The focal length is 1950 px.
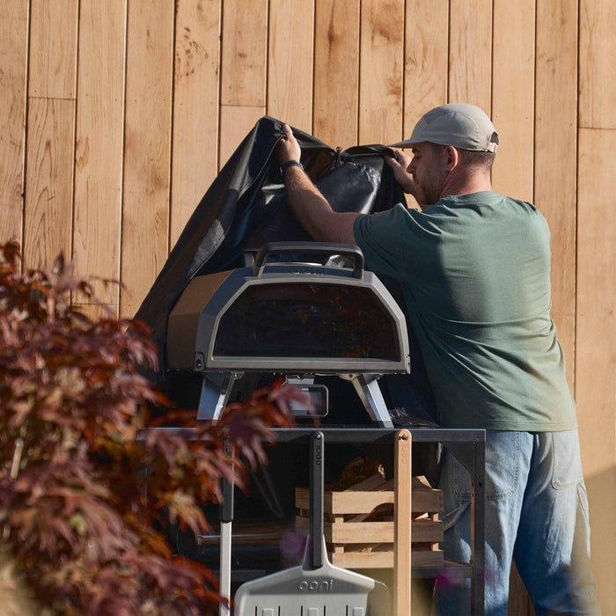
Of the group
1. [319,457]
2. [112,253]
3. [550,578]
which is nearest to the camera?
[319,457]

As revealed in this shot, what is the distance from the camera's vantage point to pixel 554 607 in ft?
18.7

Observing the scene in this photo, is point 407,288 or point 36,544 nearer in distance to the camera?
point 36,544

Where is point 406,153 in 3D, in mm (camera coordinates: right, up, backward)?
(362, 570, -7211)

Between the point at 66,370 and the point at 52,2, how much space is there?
13.0 ft

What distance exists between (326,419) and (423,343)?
1.38 ft

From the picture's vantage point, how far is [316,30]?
24.4ft

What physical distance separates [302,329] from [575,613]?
50.2 inches

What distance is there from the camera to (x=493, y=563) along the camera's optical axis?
18.0 ft

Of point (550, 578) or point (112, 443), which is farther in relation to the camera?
point (550, 578)

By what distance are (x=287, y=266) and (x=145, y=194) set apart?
2.11 metres

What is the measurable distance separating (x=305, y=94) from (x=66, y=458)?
431 cm

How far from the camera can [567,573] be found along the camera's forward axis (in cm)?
572

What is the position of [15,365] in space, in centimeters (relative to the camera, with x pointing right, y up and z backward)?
(-48, -10, -322)

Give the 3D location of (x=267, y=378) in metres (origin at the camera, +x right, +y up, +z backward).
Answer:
(-0.12, -0.22, -5.93)

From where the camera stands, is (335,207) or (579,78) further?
(579,78)

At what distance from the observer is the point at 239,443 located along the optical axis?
3.49 meters

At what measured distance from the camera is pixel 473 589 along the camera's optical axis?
503 centimetres

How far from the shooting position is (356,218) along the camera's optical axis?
585 cm

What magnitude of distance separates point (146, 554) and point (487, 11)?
15.4 feet

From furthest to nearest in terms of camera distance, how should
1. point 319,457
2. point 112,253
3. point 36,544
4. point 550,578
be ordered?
point 112,253 > point 550,578 > point 319,457 > point 36,544

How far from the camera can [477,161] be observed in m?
6.09

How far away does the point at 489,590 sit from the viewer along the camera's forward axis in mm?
5504
